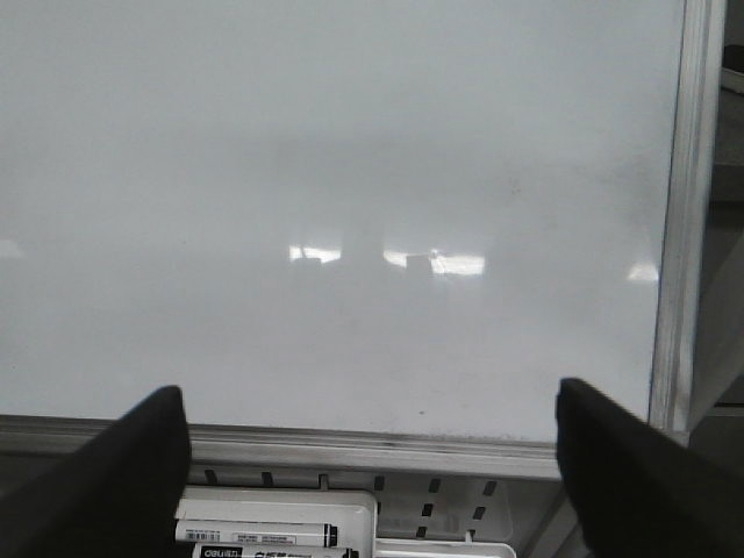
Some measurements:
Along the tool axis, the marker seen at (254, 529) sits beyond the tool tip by 21.7 centimeters.
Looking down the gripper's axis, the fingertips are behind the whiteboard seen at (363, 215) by 17.5 centimeters.
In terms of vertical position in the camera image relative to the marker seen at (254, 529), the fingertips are further up.
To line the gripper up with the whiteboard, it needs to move 0.5 centimeters to the left.
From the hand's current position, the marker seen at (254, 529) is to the left.
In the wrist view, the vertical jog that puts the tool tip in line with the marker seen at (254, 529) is 24.5 centimeters down.
